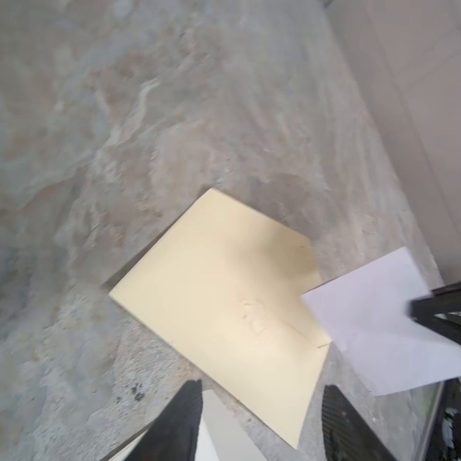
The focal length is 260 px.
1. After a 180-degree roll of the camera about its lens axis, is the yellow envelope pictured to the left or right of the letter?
right
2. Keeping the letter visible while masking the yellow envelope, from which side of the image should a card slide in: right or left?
left
